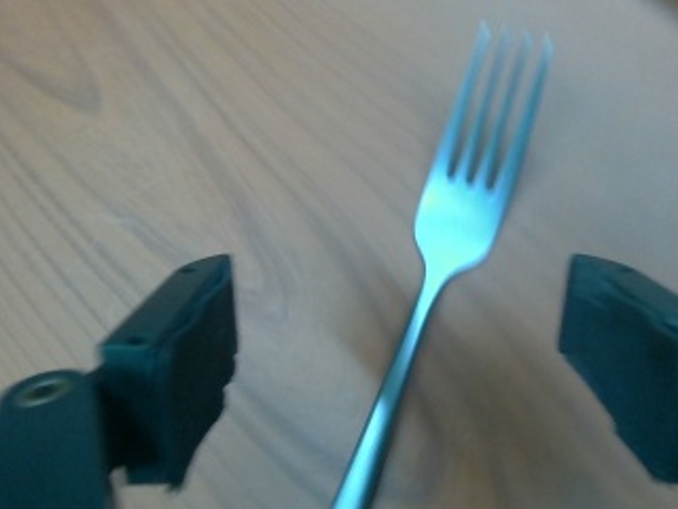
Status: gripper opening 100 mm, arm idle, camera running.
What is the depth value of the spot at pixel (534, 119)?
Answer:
About 133 millimetres from the camera.
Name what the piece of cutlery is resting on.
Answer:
a wood-grain surface
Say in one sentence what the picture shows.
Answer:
A metal fork lies on a wood-grain surface between two dark gripper jaws.
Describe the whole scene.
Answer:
A shiny metal fork with a bluish tint lies on a brown wood-grain surface, its tines pointing towards the top of the picture. Two dark gripper jaws reach in from the left and right edges, one on each side of the fork. The picture is slightly blurry.
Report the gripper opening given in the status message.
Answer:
100 mm
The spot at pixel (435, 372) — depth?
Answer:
Looks like 131 millimetres.
